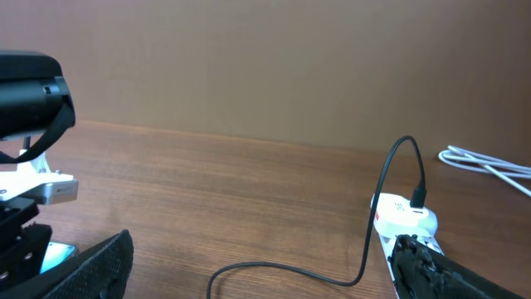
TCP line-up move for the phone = left 237 mm, down 165 mm
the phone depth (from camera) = 310 mm
